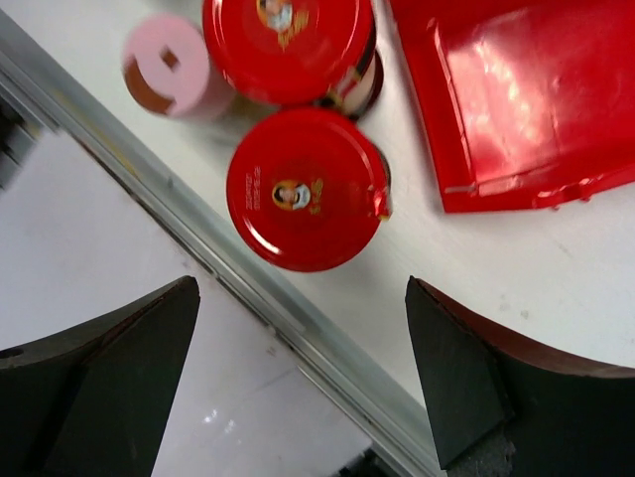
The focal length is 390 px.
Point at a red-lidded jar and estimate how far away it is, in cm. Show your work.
Position in the image: (310, 181)
Edge pixels: (249, 133), (363, 247)
Apparent size = sqrt((363 - 249)^2 + (247 - 133)^2) = 161 px
Real size: about 6.4 cm
Depth = focal length * real size / apparent size = 390 * 6.4 / 161 = 15.5 cm
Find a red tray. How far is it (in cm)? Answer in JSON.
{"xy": [523, 81], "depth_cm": 24.7}
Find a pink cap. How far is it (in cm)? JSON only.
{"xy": [173, 79], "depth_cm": 18.6}
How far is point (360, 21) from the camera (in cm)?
14.2
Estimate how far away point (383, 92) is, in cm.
26.8
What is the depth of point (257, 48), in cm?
14.9
